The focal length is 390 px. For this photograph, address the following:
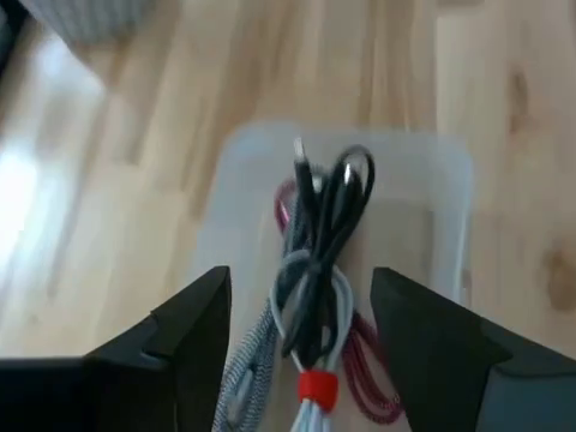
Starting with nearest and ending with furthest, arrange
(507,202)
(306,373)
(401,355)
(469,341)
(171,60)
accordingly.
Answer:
(469,341) → (401,355) → (306,373) → (507,202) → (171,60)

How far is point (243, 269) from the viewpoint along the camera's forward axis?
0.25 meters

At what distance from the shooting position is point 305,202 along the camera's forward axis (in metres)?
0.22

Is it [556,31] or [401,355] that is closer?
[401,355]

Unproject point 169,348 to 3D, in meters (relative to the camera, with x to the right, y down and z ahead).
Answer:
(-0.019, 0.021, 0.061)

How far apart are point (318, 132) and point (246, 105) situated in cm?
6.5

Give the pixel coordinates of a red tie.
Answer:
(312, 393)

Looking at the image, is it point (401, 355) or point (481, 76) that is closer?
point (401, 355)

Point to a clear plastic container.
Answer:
(447, 192)

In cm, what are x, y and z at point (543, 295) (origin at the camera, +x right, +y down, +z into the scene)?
(13.6, 4.3, 20.9)

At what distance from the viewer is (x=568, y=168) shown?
22.9 centimetres

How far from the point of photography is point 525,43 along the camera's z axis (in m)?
0.26

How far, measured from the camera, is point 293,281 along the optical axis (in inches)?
8.62

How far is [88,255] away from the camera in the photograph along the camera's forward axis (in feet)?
0.94

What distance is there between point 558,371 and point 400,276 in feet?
0.14

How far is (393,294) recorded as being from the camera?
0.09 m

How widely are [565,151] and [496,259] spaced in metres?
0.08

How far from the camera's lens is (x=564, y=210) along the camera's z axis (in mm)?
221
